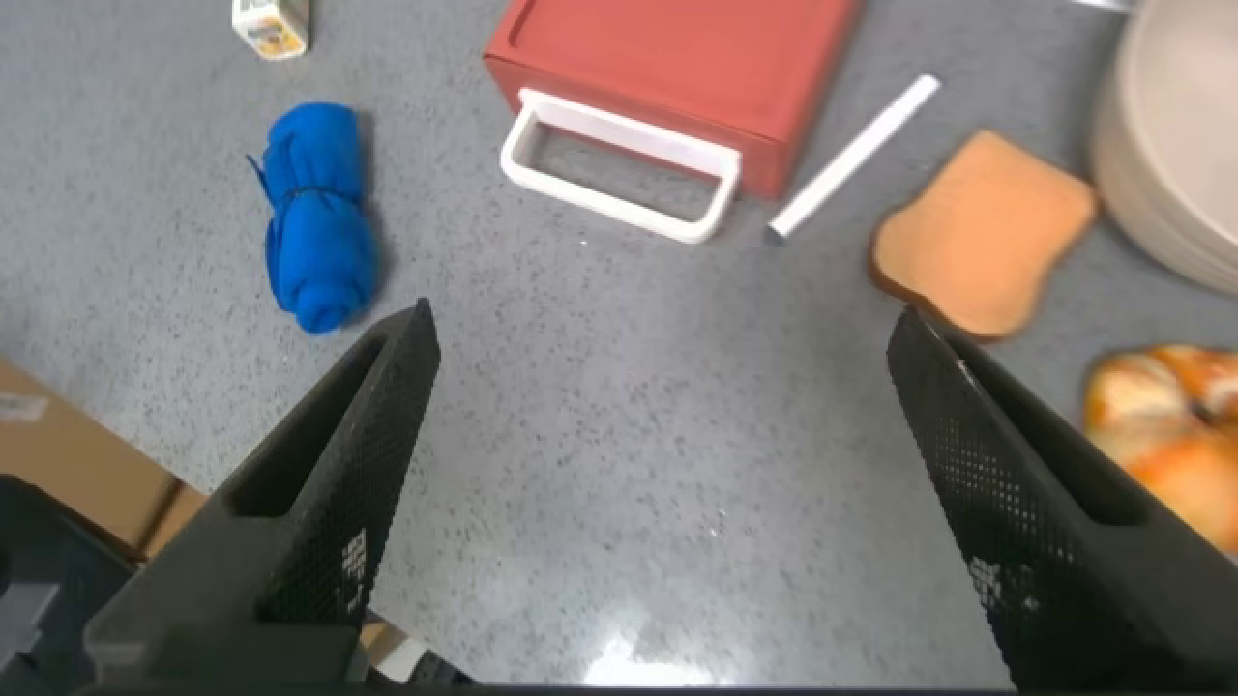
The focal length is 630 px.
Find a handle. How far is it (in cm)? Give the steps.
Pixel: (612, 128)
Opposite edges: (604, 214), (635, 120)
Span in pixels = √((635 - 604)² + (214 - 120)²) = 99 px
Physical span ≈ 5.8 cm
Distance = focal length · physical span / span in pixels = 630 · 5.8 / 99 = 36.9 cm
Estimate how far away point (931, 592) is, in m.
0.343
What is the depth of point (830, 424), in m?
0.373
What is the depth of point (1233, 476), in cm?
29.2
